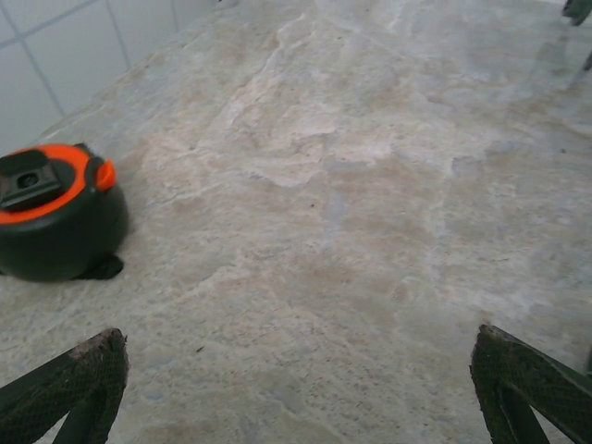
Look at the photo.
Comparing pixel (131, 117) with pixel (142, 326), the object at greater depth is pixel (131, 117).
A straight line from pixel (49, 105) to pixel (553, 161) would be 344 millimetres long.
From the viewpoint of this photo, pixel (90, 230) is 138 millimetres away.
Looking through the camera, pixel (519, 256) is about 162 millimetres away.
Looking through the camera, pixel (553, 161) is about 204 millimetres away.
